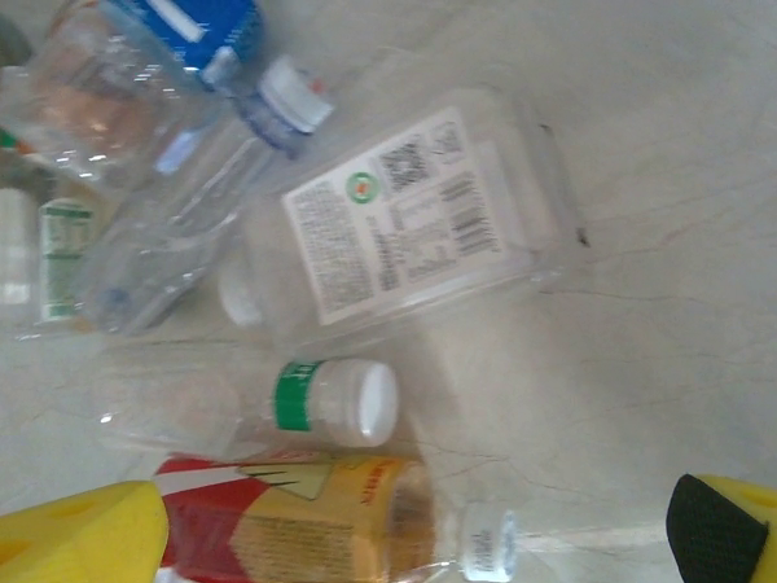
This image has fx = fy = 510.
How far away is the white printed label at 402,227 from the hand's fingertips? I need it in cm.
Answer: approx. 12.8 centimeters
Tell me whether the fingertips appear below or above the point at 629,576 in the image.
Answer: above
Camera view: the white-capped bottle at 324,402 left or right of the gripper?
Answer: left
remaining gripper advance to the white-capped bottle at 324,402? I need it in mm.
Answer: approx. 118 millimeters
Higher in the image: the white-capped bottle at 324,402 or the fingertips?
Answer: the white-capped bottle at 324,402
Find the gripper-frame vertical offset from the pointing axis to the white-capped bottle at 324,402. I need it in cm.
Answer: down 6.4 centimeters
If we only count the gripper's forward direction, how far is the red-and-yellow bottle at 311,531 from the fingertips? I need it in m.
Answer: approx. 0.083 meters
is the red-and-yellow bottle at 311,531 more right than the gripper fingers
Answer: no
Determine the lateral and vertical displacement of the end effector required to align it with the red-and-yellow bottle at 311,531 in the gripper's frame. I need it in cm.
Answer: left 4.3 centimeters, then down 10.5 centimeters
